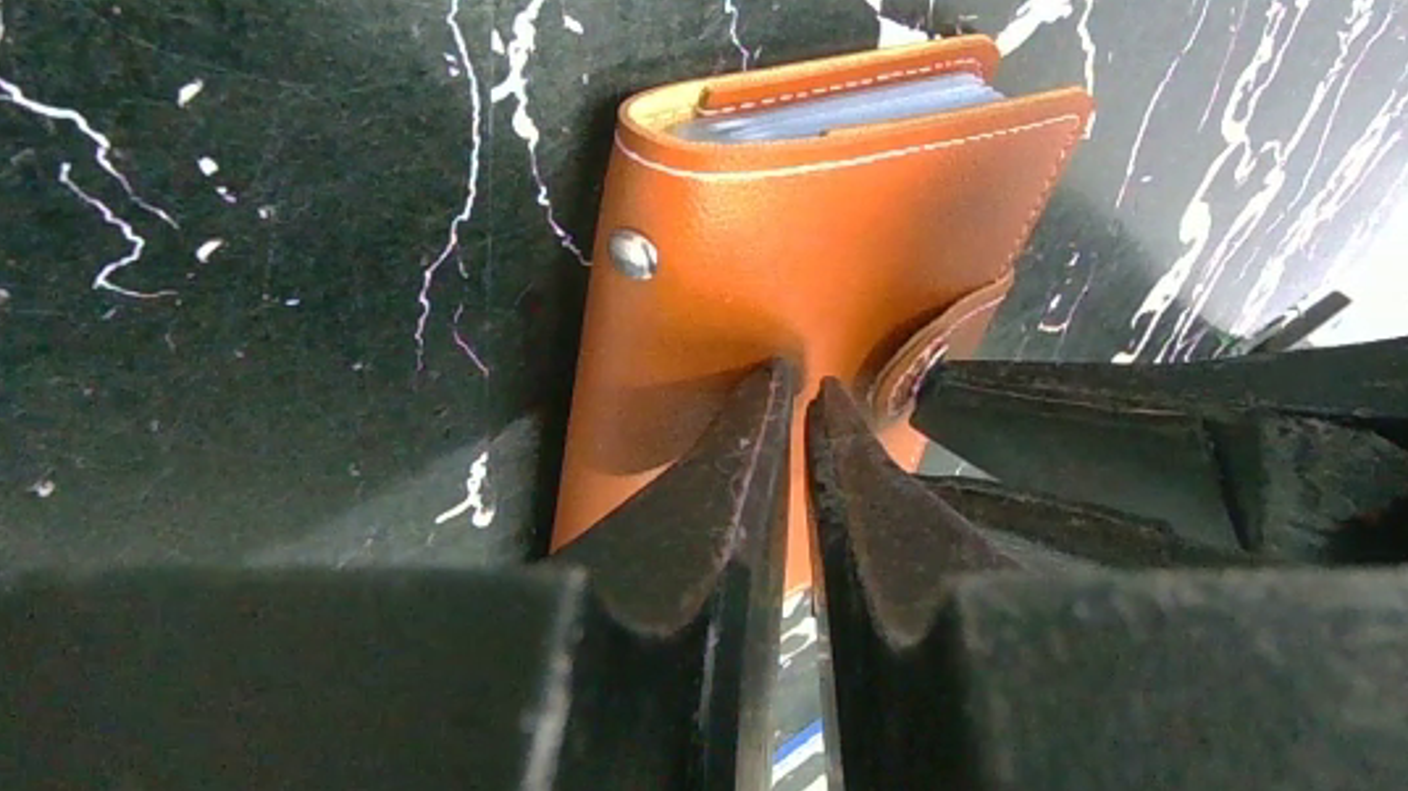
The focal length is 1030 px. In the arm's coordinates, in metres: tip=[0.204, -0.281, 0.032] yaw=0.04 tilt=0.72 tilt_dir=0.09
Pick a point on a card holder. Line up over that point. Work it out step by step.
Card holder: pixel (852, 250)
Going straight down, the gripper lands at: (720, 316)
Gap right in the image ~ 0.011 m
Gap up in the image ~ 0.021 m
Image right, in the arm's axes = (cos(yaw), sin(yaw)) = (cos(0.04), sin(0.04)) = (0.999, 0.040)
Image up, in the arm's axes = (-sin(yaw), cos(yaw)) = (-0.040, 0.999)
Move = gap right * image right + gap up * image up = 0.011 * (0.999, 0.040) + 0.021 * (-0.040, 0.999) = (0.010, 0.021) m
Target = tip + move = (0.204, -0.281) + (0.010, 0.021) = (0.214, -0.260) m
Length of the move = sqrt(0.010**2 + 0.021**2) = 0.023 m
Lined up before moving (within 0.02 m)? 0.023 >= 0.02, so no
